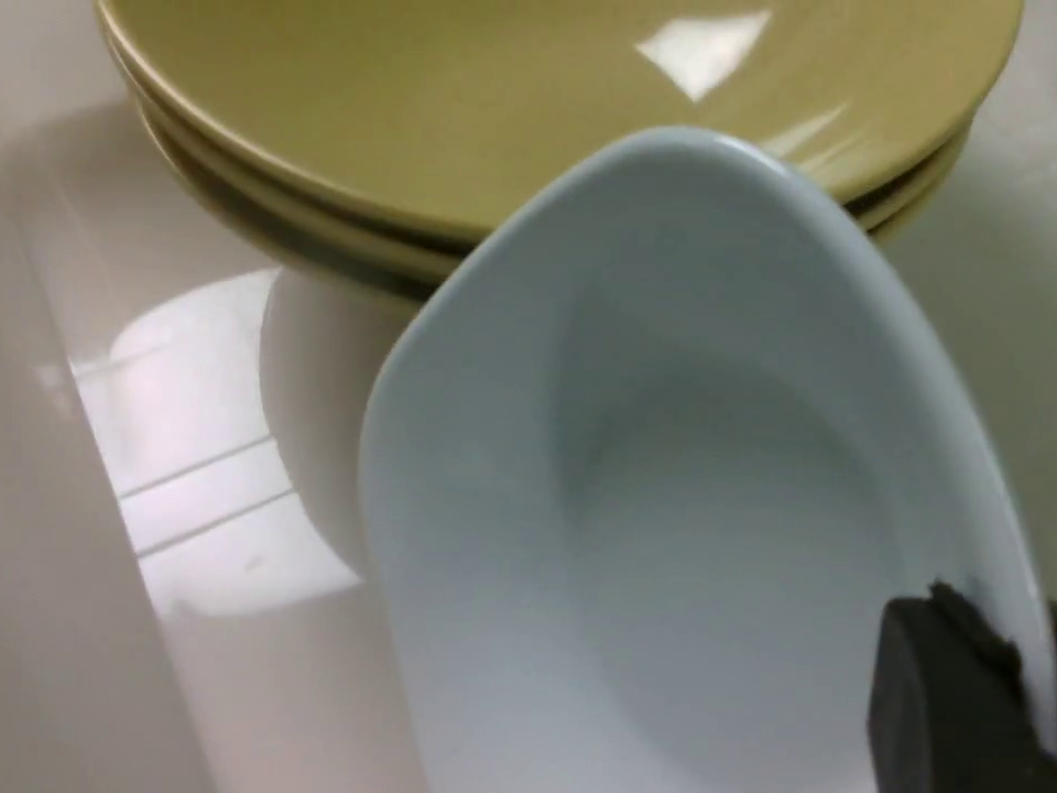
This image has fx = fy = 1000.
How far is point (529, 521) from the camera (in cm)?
19.4
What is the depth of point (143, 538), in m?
0.286
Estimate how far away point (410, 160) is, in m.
0.286
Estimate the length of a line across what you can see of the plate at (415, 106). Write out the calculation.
True span ~ 17.9 cm
Opposite edges: (191, 121), (963, 121)
Span in the image = 963 - 191 = 772 px
